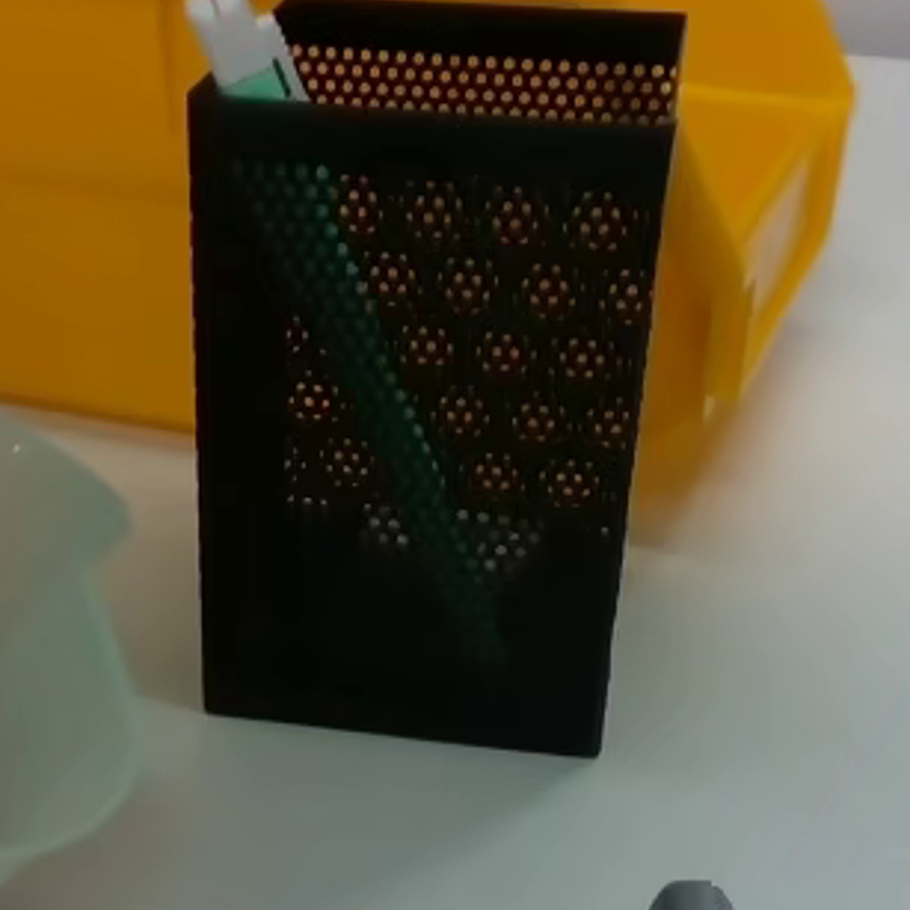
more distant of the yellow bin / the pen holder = yellow bin
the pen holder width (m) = 0.07
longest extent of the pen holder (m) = 0.13
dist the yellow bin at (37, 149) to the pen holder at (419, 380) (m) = 0.15
